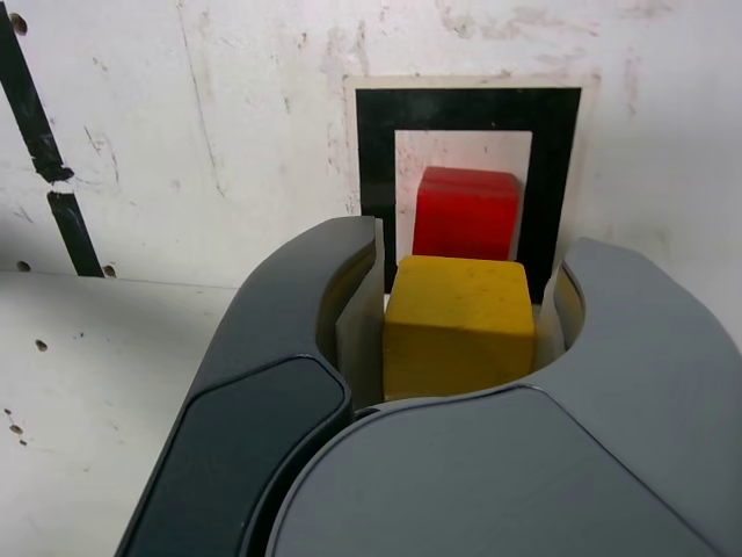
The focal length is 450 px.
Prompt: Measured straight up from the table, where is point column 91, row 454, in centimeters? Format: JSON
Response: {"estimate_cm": 0.0}

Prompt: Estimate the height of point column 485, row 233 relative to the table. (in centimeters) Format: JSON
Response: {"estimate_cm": 3.7}

